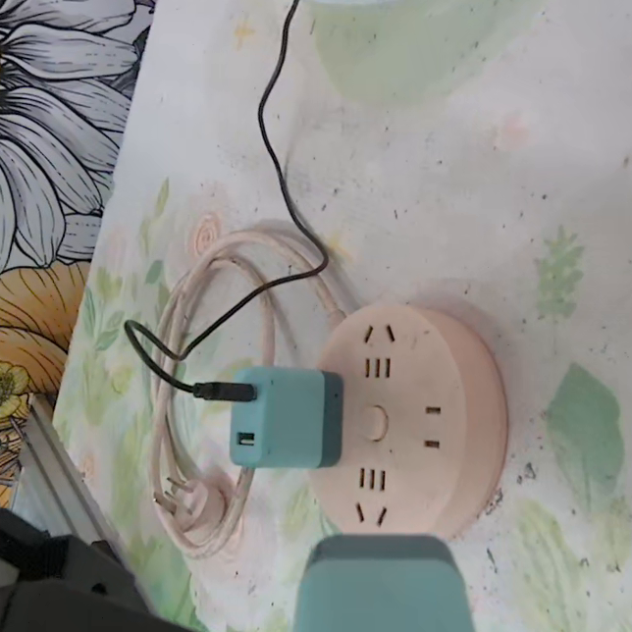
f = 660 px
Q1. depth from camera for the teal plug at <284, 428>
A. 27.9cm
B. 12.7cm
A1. A. 27.9cm

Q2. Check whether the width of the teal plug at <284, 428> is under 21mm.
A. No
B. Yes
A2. A. No

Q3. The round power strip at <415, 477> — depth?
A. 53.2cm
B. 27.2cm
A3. B. 27.2cm

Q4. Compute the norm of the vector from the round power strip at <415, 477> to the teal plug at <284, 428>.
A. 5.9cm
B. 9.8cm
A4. A. 5.9cm

